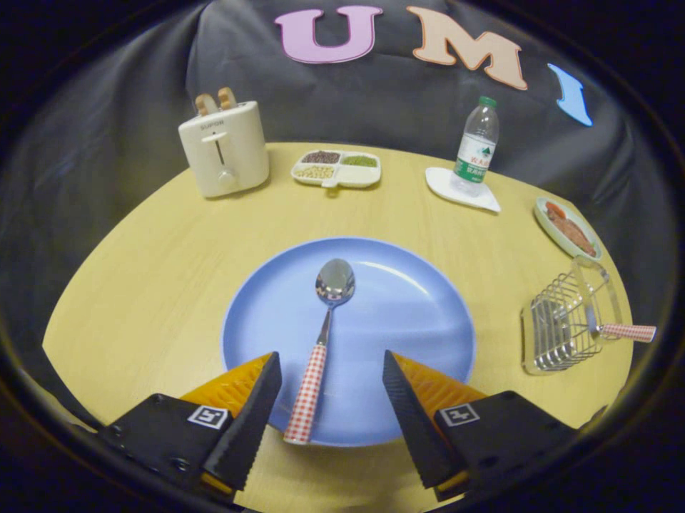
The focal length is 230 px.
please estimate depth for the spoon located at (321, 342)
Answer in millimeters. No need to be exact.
166 mm.
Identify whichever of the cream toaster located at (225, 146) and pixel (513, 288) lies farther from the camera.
The cream toaster located at (225, 146).
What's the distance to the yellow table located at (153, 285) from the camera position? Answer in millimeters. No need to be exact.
233 mm.
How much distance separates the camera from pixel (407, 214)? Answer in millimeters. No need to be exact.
338 mm.
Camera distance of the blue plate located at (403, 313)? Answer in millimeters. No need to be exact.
210 mm.
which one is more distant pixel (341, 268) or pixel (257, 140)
Pixel (257, 140).
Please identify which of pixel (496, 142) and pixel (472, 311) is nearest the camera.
Pixel (472, 311).
